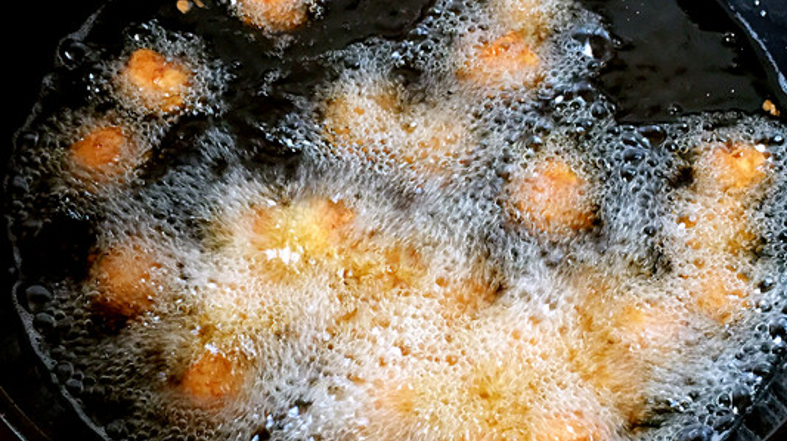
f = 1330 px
Question: Measure the width of the golden brown meatball at pixel (550, 198) from the image.
Answer: 0.031 m

Question: What's the camera depth reading for the golden brown meatball at pixel (550, 198)?
[A] 0.449 m
[B] 0.118 m
[C] 0.230 m
[D] 0.877 m
Answer: [A] 0.449 m

